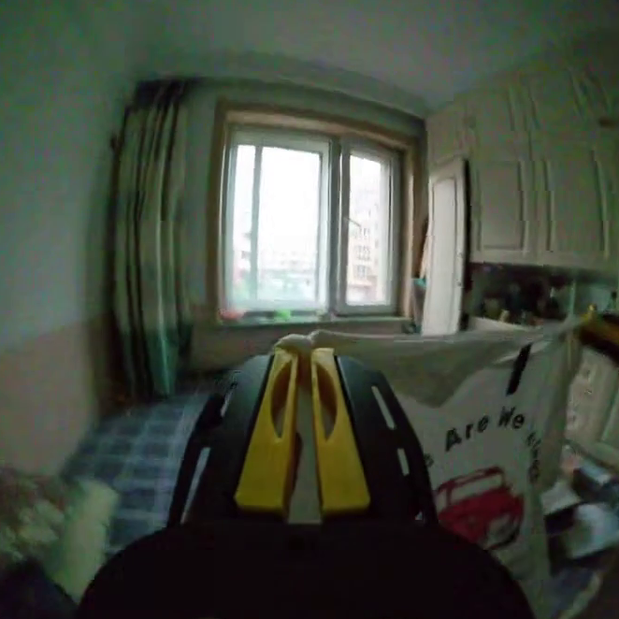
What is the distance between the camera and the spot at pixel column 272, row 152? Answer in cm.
180.8 centimetres

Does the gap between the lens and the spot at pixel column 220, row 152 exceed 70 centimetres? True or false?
True

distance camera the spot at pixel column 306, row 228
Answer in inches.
79.2 inches

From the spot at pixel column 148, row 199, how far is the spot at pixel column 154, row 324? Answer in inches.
28.7 inches

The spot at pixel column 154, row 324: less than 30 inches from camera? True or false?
False

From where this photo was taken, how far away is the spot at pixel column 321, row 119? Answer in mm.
1726 millimetres

